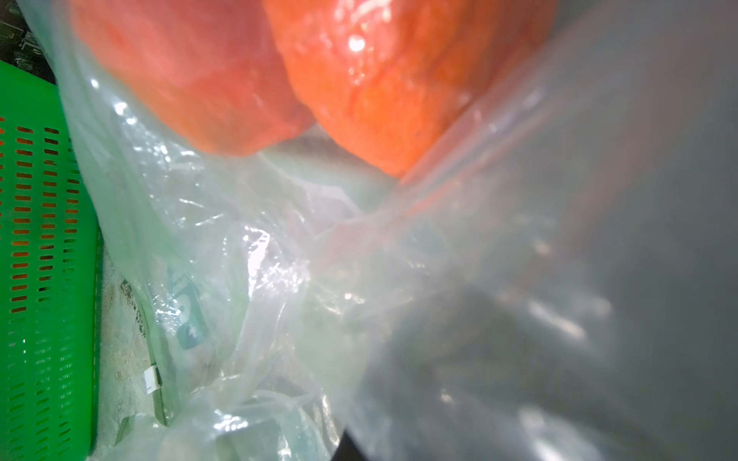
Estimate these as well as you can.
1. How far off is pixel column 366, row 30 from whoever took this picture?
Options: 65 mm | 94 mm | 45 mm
45 mm
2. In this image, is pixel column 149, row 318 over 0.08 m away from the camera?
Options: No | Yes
Yes
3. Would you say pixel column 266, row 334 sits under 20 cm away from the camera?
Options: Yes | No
Yes
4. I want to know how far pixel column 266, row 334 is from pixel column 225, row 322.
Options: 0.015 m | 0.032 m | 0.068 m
0.032 m
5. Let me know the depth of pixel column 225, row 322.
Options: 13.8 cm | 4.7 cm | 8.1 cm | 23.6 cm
13.8 cm
